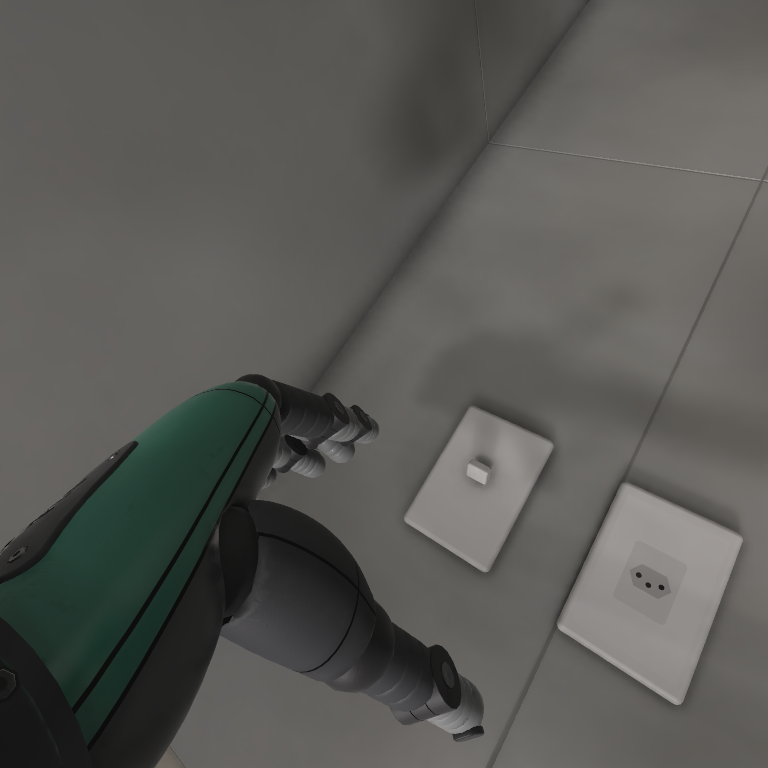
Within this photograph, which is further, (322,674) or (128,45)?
(128,45)

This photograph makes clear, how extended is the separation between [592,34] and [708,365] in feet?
1.72

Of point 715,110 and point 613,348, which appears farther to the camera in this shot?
point 715,110

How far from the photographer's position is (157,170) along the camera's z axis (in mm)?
268

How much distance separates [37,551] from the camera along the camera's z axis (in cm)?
7.3

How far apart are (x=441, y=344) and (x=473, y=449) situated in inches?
4.74

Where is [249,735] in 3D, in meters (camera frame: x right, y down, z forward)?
(-0.103, 0.269, 0.344)

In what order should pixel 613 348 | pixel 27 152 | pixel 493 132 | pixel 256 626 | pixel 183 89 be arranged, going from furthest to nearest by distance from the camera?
pixel 493 132 → pixel 613 348 → pixel 183 89 → pixel 27 152 → pixel 256 626

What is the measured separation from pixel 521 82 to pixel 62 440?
2.123 feet

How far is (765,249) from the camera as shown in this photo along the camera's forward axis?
40.4 centimetres

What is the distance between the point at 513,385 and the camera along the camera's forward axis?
41.4 cm

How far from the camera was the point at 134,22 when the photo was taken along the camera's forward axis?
232 millimetres

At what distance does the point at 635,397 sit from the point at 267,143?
0.35 metres

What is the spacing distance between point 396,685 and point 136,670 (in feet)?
0.25

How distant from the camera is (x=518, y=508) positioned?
1.167 feet

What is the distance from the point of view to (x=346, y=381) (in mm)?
469

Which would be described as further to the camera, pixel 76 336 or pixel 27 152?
pixel 76 336

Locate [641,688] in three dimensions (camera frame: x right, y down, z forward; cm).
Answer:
(16.7, 19.8, 29.2)

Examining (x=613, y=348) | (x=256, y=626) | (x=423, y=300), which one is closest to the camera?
(x=256, y=626)

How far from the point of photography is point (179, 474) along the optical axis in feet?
0.30

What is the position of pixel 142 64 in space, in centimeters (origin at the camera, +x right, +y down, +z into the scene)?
(-13.0, -17.2, 24.2)

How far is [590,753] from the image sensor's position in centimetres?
28.4
